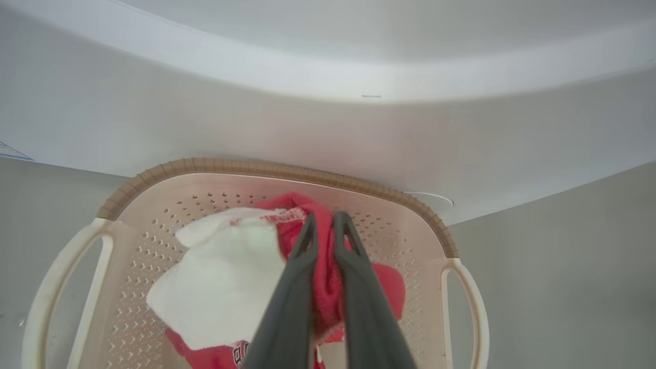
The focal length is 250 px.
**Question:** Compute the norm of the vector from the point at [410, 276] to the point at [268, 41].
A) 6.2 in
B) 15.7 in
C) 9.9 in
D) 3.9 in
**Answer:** C

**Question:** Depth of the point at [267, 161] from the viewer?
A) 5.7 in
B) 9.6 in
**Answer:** B

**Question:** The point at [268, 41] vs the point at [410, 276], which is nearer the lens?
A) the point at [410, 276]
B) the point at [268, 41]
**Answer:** B

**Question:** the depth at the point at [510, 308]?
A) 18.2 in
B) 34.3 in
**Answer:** A

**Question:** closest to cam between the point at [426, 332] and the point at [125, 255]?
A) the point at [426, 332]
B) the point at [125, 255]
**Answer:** B

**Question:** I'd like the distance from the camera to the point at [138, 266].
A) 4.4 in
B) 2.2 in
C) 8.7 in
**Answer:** C

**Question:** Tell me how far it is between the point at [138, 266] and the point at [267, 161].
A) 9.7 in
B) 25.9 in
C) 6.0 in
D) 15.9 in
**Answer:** C

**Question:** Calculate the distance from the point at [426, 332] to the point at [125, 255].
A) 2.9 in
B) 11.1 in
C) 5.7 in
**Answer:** B

